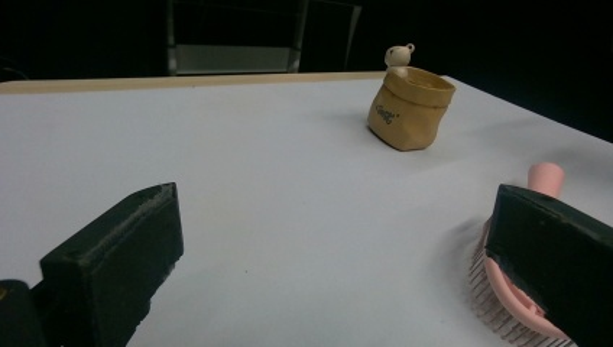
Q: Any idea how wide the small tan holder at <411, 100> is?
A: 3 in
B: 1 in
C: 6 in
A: A
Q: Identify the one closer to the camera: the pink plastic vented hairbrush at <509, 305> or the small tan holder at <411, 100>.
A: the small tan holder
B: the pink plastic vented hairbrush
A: B
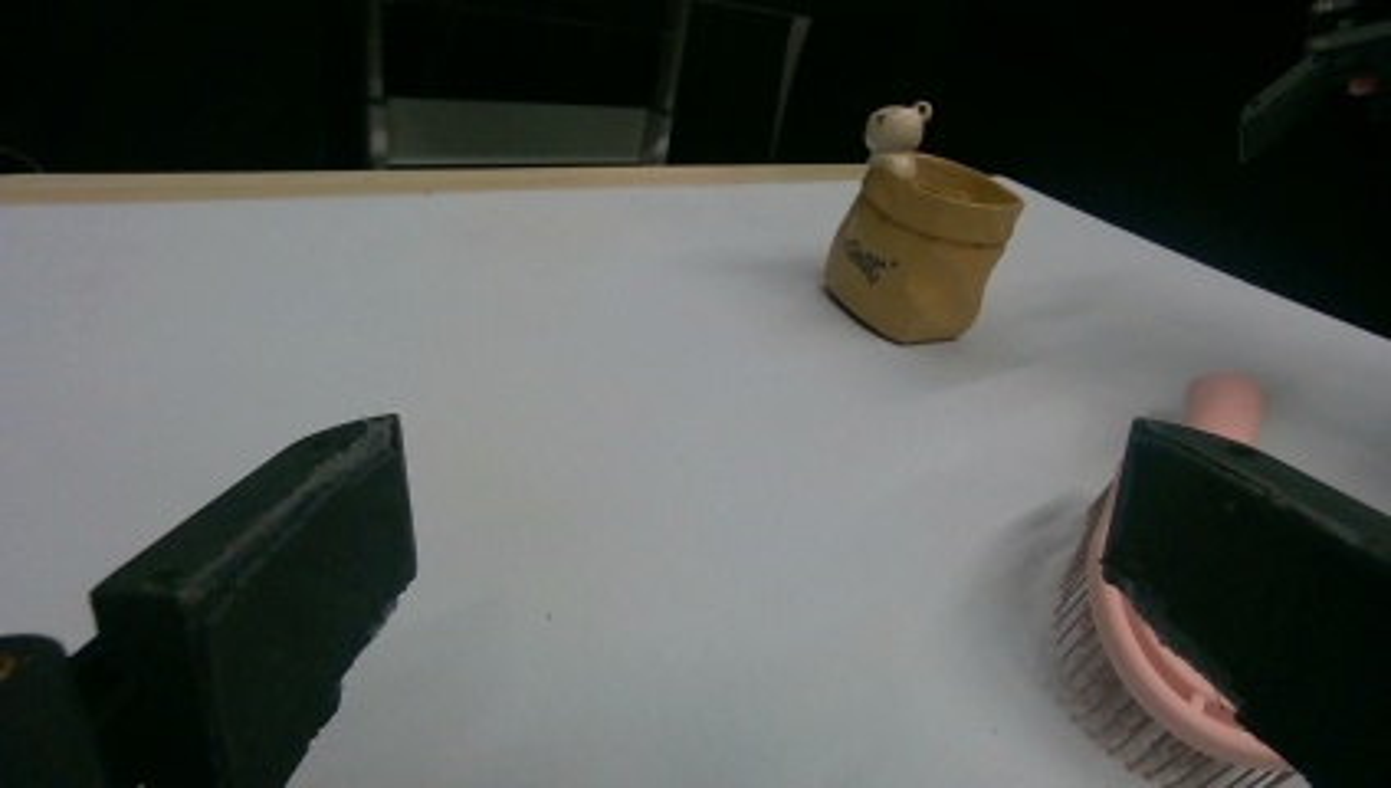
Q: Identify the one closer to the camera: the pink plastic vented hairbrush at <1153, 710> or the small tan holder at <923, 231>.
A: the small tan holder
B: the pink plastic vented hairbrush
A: B
